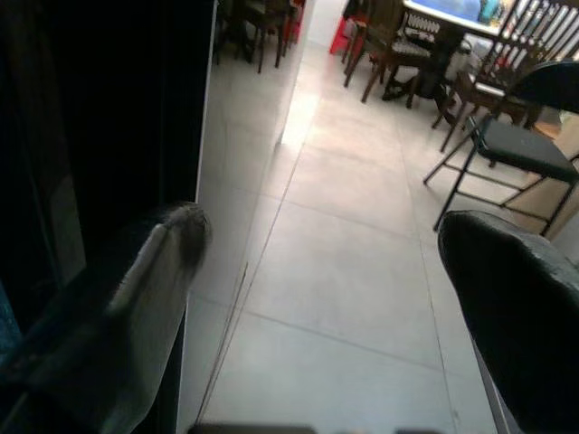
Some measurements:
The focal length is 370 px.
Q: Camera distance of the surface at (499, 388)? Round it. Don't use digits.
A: Eight centimetres
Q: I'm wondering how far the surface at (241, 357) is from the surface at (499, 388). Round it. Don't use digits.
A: Ninety-two centimetres
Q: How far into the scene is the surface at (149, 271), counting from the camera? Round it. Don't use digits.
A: Seven centimetres
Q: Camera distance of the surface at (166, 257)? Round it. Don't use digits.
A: Seven centimetres
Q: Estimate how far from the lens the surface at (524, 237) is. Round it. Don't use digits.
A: Seven centimetres
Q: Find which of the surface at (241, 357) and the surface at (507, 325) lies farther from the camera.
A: The surface at (241, 357)
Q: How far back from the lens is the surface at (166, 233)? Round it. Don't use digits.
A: Eight centimetres
